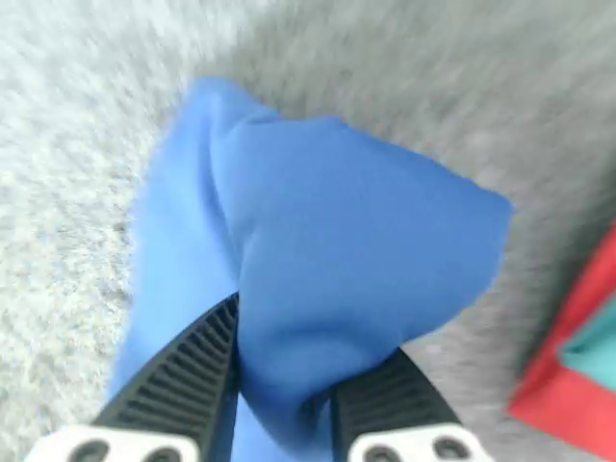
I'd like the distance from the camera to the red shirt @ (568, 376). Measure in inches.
6.8
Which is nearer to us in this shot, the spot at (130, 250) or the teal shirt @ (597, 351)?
teal shirt @ (597, 351)
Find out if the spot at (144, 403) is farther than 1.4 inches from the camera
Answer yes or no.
yes
